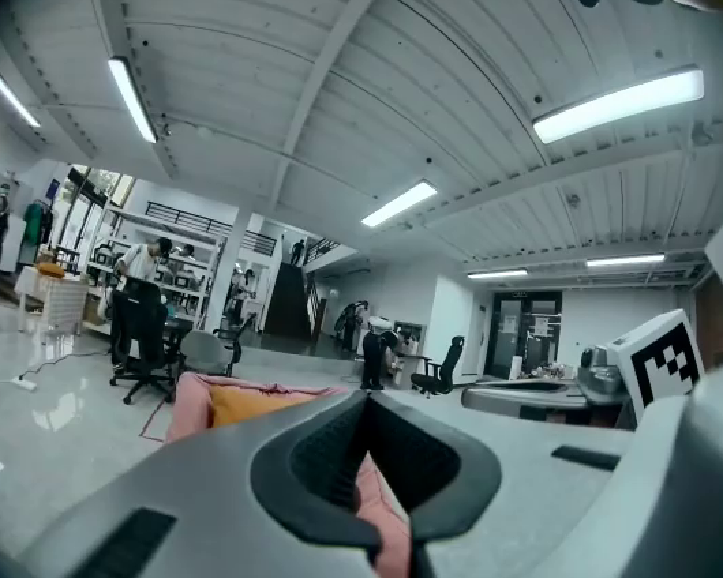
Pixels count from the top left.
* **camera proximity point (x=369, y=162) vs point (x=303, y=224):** point (x=369, y=162)
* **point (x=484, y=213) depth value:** 2.4 m
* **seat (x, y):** (x=191, y=411)
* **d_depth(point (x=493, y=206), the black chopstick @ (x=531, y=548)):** not found
